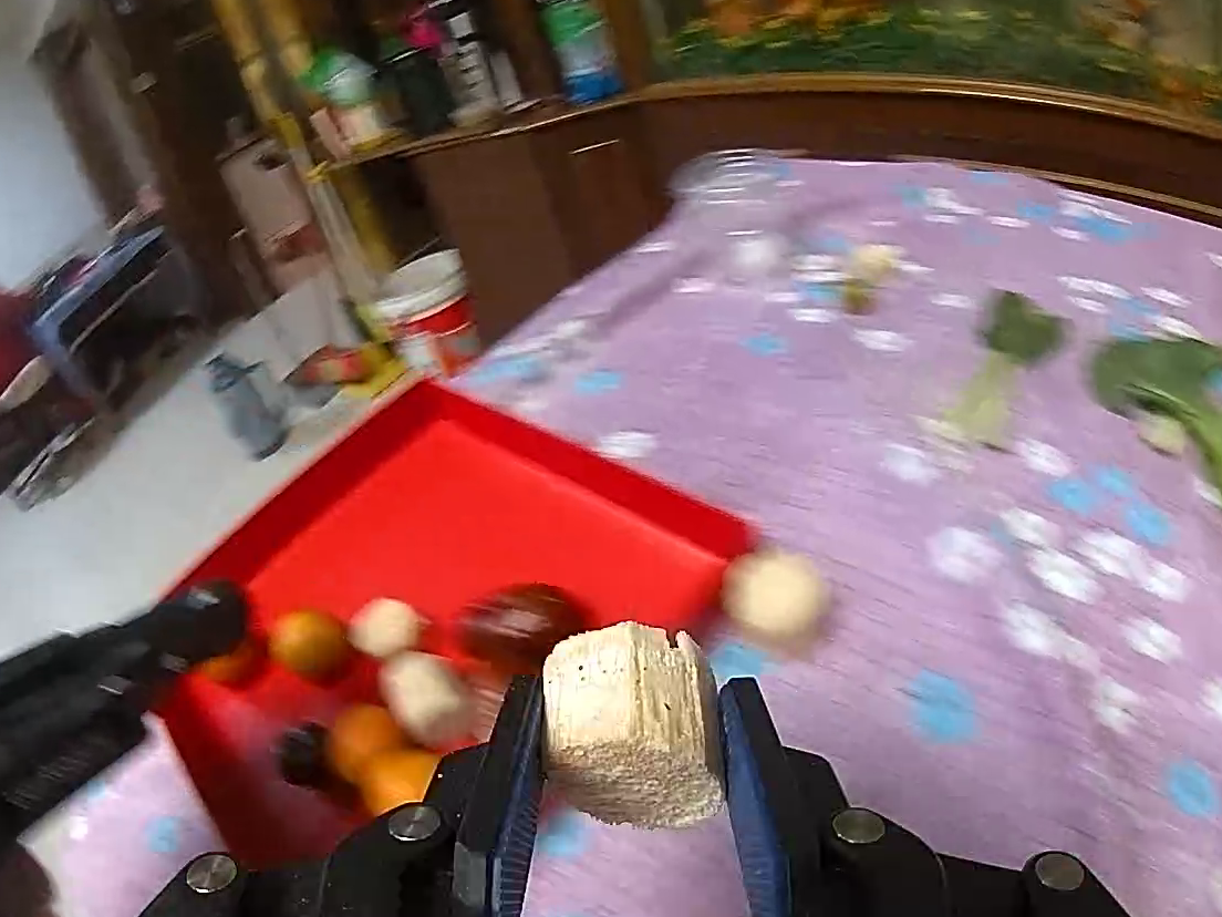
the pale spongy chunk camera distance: 102 mm
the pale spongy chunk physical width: 30 mm
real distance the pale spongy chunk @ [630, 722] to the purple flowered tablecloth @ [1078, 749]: 190 mm
